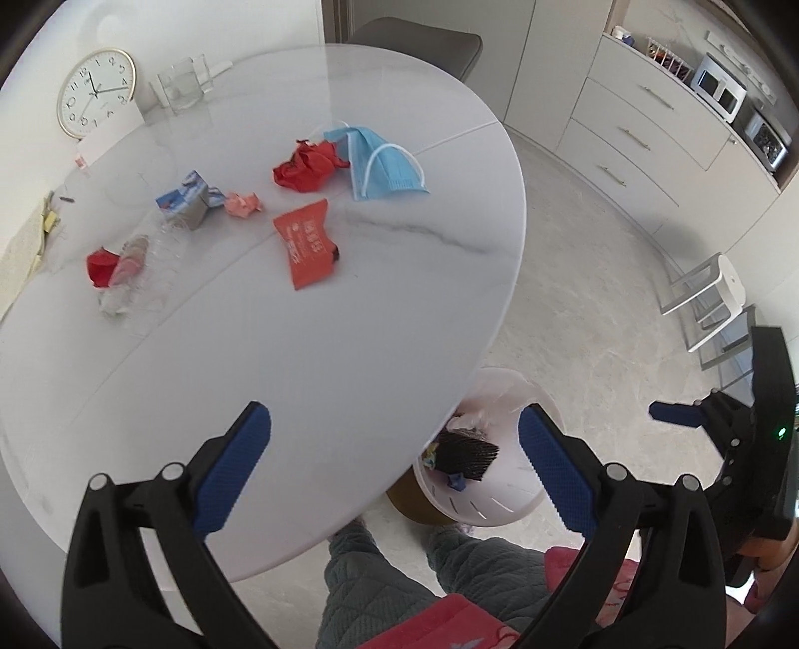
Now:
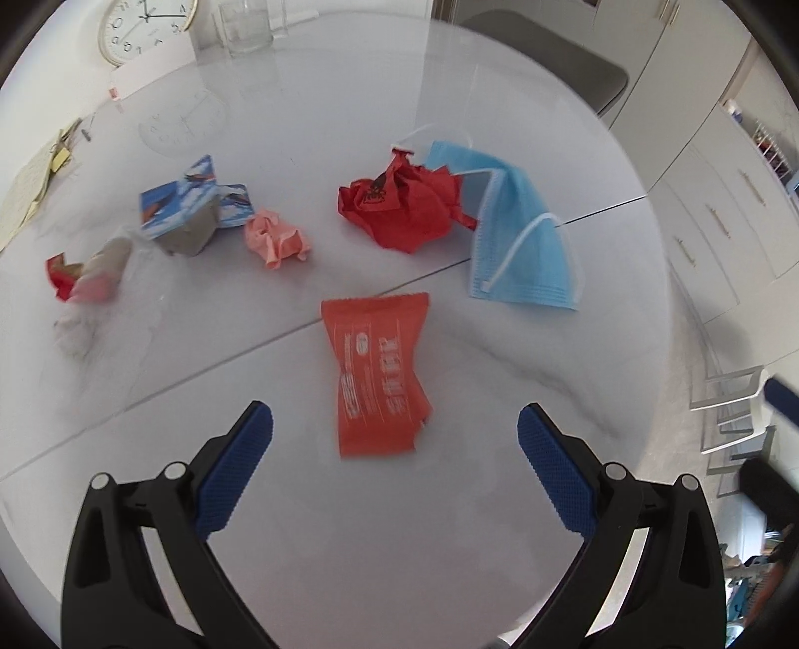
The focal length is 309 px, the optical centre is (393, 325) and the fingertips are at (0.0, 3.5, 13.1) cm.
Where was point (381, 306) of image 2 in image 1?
[303, 211]
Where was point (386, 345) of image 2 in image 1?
[307, 223]
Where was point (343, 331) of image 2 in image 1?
[285, 225]
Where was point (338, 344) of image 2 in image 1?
[284, 231]
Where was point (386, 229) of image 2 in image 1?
[302, 183]
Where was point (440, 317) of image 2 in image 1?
[339, 214]
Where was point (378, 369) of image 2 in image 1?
[305, 233]
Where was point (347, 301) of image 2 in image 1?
[286, 214]
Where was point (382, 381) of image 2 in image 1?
[307, 237]
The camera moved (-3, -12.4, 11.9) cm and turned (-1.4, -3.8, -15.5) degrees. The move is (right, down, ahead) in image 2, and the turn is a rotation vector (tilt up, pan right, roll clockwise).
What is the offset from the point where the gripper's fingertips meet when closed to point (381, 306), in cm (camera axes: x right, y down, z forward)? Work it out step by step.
In image 1: (303, 211)
Lens distortion: too large to triangulate
Depth by eye: about 15.5 cm
Right of the camera = (x - centre x) * depth / focal length = (381 - 393) * 15.5 / 309 = -0.6 cm
Down from the camera = (y - centre y) * depth / focal length = (306 - 325) * 15.5 / 309 = -1.0 cm
Offset = (right, down, depth) - fingertips = (-0.6, -1.0, 15.5) - (0.0, 3.5, 13.1) = (-0.6, -4.5, 2.4) cm
Between the fingers? no
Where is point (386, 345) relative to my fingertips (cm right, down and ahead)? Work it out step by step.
In image 1: (307, 223)
Lens distortion: too large to triangulate
Depth by eye: about 14.5 cm
Right of the camera = (x - centre x) * depth / focal length = (386 - 393) * 14.5 / 309 = -0.3 cm
Down from the camera = (y - centre y) * depth / focal length = (345 - 325) * 14.5 / 309 = 0.9 cm
Offset = (right, down, depth) - fingertips = (-0.3, 0.9, 14.5) - (0.0, 3.5, 13.1) = (-0.3, -2.6, 1.4) cm
Between the fingers? no
